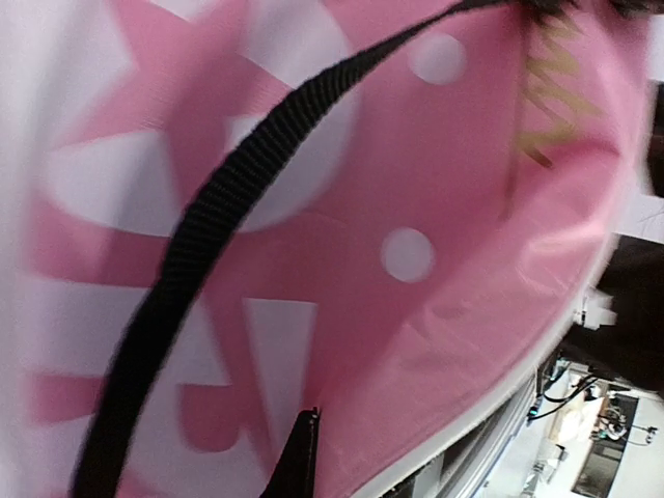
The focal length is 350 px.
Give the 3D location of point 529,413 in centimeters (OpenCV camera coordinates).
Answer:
(34.3, 28.1, 46.8)

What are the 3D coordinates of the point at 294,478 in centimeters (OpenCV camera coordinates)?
(-0.6, 4.8, 6.1)

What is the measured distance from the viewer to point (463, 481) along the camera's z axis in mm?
340

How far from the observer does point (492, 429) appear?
1.239 feet

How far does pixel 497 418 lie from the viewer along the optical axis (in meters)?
0.384

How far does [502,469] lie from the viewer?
0.439m

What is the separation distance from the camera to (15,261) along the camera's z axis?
0.291 ft

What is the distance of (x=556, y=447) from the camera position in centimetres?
65.7

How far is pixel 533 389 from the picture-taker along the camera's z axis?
45.5 cm

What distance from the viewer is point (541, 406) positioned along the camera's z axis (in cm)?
50.4

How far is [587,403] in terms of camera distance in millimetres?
682
